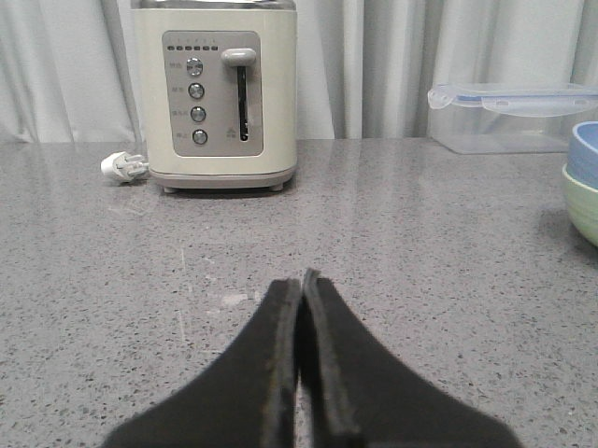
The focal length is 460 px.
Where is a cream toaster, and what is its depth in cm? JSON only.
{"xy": [216, 92], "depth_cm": 40.7}
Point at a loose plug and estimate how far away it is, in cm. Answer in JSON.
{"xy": [121, 165], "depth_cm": 47.5}
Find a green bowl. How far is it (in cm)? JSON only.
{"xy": [582, 201], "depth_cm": 32.0}
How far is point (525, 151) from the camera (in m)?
0.605
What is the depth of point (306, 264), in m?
0.328
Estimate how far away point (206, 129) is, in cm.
41.9
